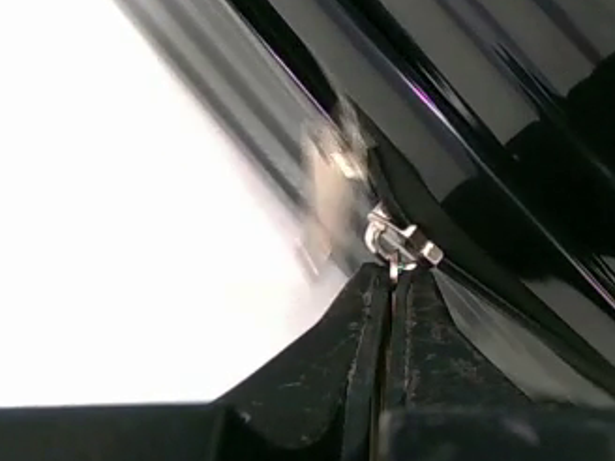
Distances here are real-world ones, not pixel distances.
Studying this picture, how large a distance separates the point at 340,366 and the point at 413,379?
1.1 cm

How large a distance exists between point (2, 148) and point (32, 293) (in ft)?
0.160

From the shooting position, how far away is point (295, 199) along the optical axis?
26.5 cm

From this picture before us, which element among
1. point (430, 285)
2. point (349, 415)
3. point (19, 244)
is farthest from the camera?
point (19, 244)

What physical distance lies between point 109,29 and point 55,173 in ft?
0.188

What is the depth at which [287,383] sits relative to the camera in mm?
90

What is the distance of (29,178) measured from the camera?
0.251 m

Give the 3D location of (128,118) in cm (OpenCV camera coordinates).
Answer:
(-6.1, -3.8, 26.3)

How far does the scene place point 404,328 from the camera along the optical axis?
10.7 cm

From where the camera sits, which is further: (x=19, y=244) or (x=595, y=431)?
(x=19, y=244)

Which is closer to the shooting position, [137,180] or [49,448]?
[49,448]

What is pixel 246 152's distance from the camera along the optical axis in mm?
268

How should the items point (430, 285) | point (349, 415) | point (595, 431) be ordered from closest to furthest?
1. point (595, 431)
2. point (349, 415)
3. point (430, 285)

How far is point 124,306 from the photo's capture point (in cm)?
24.5

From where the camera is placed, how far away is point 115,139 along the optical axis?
0.853 ft

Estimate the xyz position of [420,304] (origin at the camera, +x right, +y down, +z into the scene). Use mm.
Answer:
(18, 12, 119)

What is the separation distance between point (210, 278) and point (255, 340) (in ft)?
0.083

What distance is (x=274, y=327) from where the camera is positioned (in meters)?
0.252

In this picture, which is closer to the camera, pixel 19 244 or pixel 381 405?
pixel 381 405

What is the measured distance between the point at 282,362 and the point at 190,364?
15.1cm

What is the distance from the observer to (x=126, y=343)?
0.793 ft

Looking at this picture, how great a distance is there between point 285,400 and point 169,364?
0.165 meters

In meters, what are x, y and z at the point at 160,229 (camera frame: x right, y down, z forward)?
(-0.048, 0.000, 0.254)
